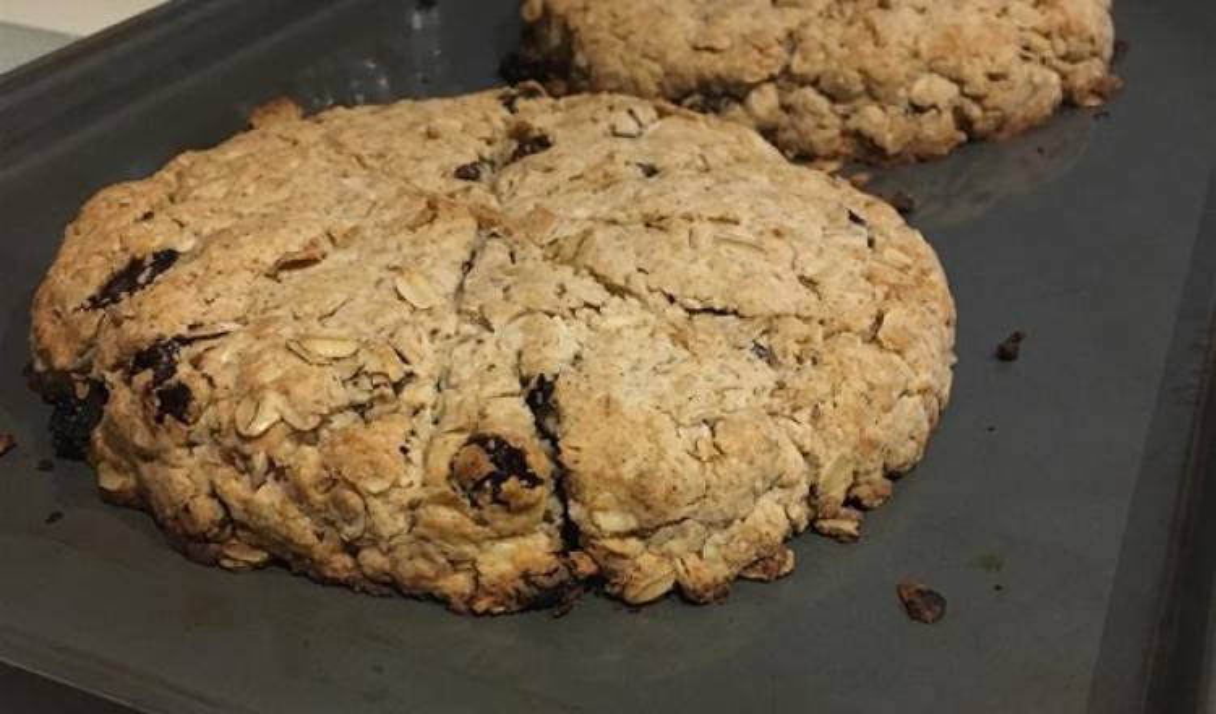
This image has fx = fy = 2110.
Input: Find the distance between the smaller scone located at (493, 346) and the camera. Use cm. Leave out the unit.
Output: 39.7
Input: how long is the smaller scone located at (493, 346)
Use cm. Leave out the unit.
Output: 17.5
